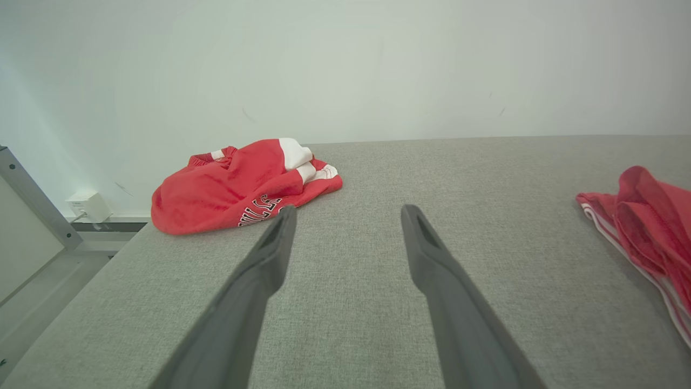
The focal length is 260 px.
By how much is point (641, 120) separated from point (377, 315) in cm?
76.8

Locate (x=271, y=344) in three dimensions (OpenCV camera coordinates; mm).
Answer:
(-55, 99, 188)

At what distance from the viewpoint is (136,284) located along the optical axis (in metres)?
0.247

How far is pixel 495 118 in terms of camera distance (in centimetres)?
57.6

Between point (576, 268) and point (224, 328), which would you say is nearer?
point (224, 328)

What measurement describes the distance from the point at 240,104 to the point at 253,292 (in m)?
0.627

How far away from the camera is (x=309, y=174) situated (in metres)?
0.321

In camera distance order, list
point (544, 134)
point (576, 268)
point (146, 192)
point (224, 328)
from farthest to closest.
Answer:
point (146, 192), point (544, 134), point (576, 268), point (224, 328)

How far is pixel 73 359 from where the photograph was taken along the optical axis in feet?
0.634

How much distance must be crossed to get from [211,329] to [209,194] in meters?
0.277

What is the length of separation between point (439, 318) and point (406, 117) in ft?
1.882

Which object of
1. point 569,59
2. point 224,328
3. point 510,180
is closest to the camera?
point 224,328

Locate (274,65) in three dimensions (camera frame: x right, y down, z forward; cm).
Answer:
(-15.5, -30.1, 55.0)

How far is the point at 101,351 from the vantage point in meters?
0.196

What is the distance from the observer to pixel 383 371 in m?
0.170

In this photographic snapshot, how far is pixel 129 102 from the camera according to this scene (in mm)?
612

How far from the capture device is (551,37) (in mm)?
487

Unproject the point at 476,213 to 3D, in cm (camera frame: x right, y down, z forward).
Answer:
(13.0, 0.6, 26.4)

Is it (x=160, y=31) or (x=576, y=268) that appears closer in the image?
(x=576, y=268)

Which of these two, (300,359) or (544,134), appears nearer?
(300,359)

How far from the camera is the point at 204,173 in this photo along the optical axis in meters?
0.307

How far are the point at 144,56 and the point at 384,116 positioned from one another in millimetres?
546

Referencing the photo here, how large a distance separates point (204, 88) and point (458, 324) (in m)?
0.694
